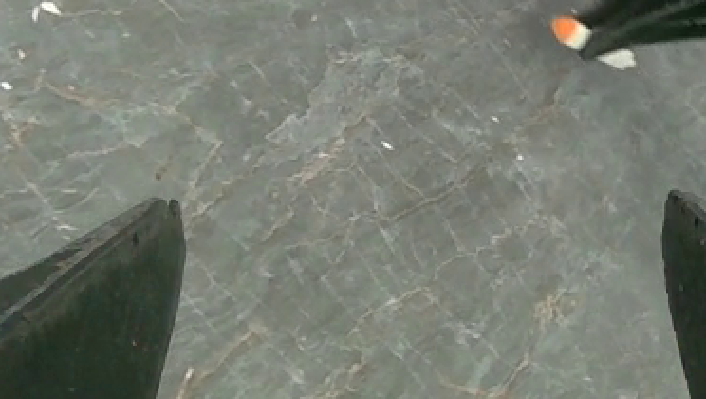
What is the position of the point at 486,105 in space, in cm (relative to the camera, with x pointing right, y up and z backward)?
(7.2, 5.1, -43.4)

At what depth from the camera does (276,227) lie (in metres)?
0.350

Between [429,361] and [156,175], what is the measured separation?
137 millimetres

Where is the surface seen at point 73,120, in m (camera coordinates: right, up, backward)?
(-0.109, 0.032, -0.331)

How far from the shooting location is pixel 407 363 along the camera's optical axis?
35.0cm

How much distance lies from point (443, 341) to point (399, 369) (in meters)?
0.026

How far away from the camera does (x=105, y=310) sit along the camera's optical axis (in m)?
0.117

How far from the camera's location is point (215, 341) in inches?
12.61

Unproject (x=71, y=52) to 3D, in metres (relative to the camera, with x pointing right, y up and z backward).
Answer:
(-0.114, 0.061, -0.342)

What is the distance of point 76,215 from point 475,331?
0.174 metres

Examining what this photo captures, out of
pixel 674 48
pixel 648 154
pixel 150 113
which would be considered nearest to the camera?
pixel 150 113

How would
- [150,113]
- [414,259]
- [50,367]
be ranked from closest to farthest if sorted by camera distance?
1. [50,367]
2. [150,113]
3. [414,259]

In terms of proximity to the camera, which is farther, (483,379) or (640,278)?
(640,278)

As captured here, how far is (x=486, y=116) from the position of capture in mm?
430

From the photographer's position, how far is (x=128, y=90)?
1.137ft

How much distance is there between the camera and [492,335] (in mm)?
374

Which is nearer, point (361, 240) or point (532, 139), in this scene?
point (361, 240)

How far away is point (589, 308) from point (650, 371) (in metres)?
0.043

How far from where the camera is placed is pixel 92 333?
112 millimetres

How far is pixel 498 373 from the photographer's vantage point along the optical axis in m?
0.367

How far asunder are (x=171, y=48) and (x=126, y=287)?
0.842ft

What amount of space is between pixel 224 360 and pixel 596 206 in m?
0.223

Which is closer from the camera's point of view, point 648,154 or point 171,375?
point 171,375
